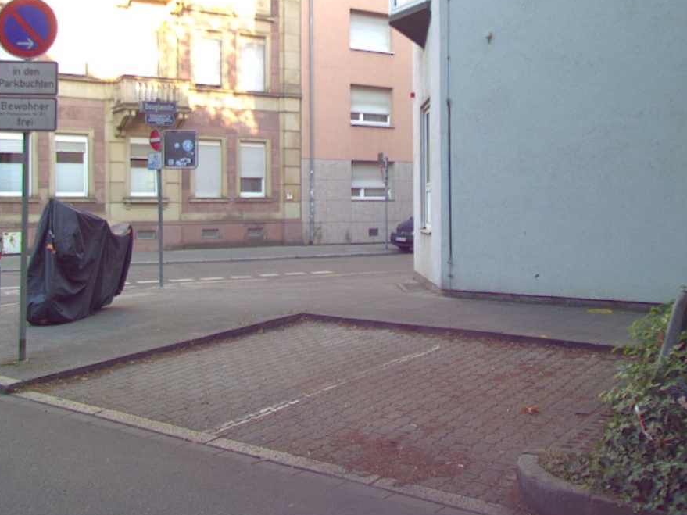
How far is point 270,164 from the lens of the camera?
26489mm

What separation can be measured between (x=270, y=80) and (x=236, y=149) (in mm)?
2741

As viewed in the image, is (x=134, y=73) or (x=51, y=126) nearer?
(x=51, y=126)

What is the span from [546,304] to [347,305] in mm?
2623

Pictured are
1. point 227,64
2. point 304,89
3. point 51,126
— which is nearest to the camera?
point 51,126

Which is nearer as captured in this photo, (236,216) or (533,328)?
(533,328)

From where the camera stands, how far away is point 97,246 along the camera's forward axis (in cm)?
1001

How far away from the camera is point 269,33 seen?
1032 inches

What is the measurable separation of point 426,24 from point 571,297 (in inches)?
188

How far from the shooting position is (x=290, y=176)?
87.8 feet

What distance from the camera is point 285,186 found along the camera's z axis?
26665 millimetres

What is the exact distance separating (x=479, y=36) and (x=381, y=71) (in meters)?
18.5

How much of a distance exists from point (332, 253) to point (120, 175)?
24.1 feet

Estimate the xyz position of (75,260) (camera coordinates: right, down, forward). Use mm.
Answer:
(-3369, 38, 9621)

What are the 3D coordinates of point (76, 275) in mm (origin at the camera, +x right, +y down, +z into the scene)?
(-3392, 221, 9739)

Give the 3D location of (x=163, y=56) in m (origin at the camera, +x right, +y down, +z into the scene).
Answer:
(-5.66, -6.15, 23.87)

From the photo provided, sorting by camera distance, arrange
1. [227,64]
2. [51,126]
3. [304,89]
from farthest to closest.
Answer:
[304,89] → [227,64] → [51,126]

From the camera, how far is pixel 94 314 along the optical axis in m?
10.3

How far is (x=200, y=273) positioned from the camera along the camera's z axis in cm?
1839

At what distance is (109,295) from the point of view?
417 inches

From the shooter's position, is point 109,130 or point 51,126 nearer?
point 51,126

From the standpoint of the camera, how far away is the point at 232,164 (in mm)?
25659

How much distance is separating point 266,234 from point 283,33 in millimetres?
6733
